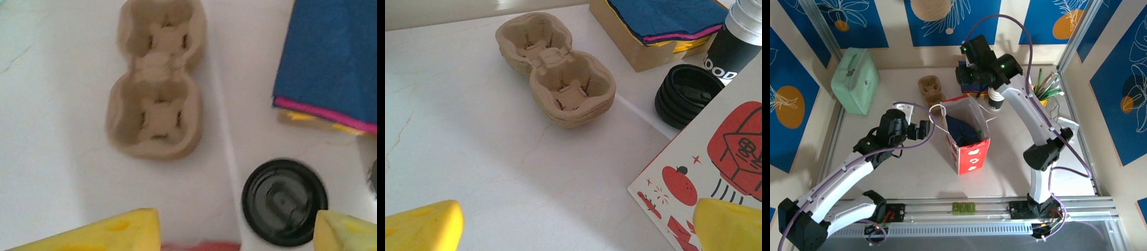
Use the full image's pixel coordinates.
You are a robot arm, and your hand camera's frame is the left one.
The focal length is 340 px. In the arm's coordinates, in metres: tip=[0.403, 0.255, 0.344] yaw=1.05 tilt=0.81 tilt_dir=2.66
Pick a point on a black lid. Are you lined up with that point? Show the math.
Black lid: pixel (286, 201)
Going straight down, the gripper lands at: (246, 226)
Offset right in the image ~ 0.042 m
Offset up in the image ~ 0.025 m
Image right, in the arm's axes = (cos(yaw), sin(yaw)) = (cos(1.05), sin(1.05)) = (0.498, 0.867)
Image up, in the arm's axes = (-sin(yaw), cos(yaw)) = (-0.867, 0.498)
Move = offset right * image right + offset up * image up = 0.042 * (0.498, 0.867) + 0.025 * (-0.867, 0.498) = (-0.001, 0.049) m
Goal = tip + move = (0.403, 0.255) + (-0.001, 0.049) = (0.402, 0.304) m
Length of the move = sqrt((-0.001)**2 + 0.049**2) = 0.049 m
Lined up (within 0.02 m)? 0.049 >= 0.02, so no
